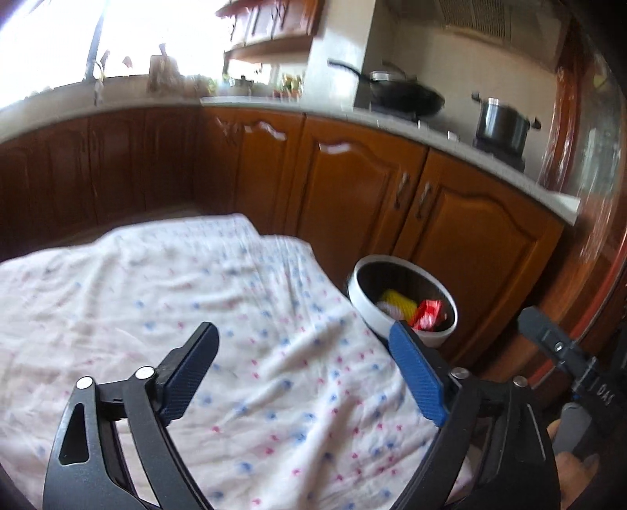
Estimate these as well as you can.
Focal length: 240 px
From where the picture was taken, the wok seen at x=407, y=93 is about sixty-six centimetres away.
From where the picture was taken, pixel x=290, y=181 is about ninety-one centimetres away.
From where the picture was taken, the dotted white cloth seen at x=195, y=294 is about thirty-one centimetres away.
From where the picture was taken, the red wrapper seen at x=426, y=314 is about thirty-six centimetres away.
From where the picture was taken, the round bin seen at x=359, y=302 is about thirty-four centimetres away.
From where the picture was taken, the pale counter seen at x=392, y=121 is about fifty-six centimetres away.
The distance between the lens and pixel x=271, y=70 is one hundred forty-three centimetres.
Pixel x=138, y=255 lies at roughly thirty-five centimetres from the camera.
